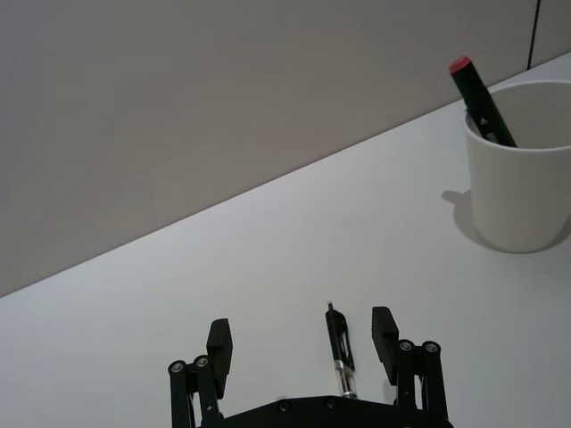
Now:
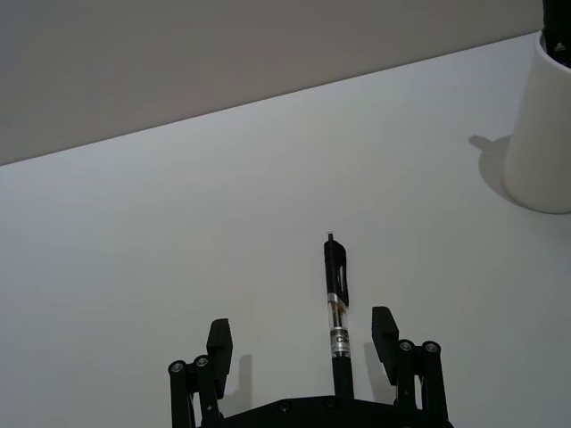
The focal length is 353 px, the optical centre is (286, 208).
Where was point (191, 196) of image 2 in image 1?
[204, 283]
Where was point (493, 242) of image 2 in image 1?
[476, 288]
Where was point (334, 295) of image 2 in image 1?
[340, 362]
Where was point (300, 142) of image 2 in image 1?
[294, 219]
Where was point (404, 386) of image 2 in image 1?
on the gripper
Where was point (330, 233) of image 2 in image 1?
[329, 303]
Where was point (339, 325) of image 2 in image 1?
[348, 390]
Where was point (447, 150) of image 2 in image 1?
[424, 207]
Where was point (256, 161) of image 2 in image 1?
[258, 243]
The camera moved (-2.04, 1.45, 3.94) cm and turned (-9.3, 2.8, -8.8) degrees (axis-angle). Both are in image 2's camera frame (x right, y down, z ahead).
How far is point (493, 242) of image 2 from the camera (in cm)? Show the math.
Same point in image 1: (476, 288)
Lens distortion: small
Corrected for the turn = (476, 288) rotated by (9.3, -2.8, 8.8) degrees = (440, 254)
Parallax in x = 440 - 493 = -53 px
Pixels from centre = 440 - 286 = 154 px
Depth = (focal length · move right - pixels from centre · move ahead) / parallax = (353 · (-2.04) - 154 · 3.94) / (-53) = (-720.12 - 606.76) / (-53) = -1326.88 / (-53) = 25.0 cm
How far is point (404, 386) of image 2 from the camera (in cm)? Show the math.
Same point in image 1: it moves with the camera, so can't triangulate
Depth ≈ 14.2 cm
